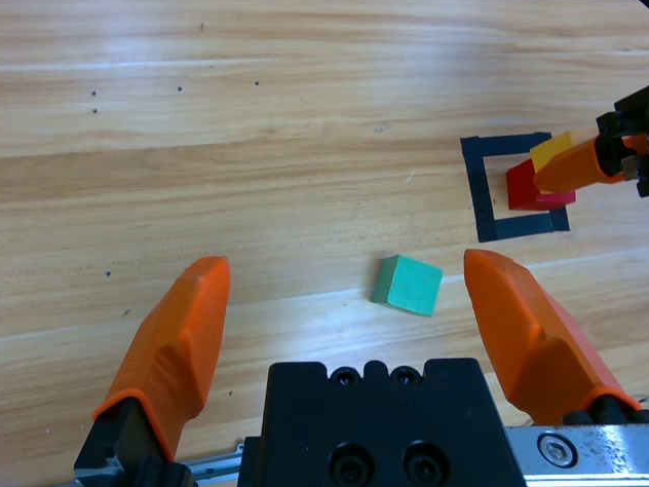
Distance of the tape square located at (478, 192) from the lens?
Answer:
38.8 cm
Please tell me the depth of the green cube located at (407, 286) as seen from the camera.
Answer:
31.9 cm
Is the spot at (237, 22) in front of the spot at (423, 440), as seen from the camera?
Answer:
No
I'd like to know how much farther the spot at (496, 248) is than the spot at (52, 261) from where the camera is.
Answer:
7.0 cm
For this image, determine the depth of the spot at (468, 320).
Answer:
36.8 cm
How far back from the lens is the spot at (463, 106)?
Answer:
39.8 cm
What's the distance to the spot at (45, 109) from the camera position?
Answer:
32.8 cm
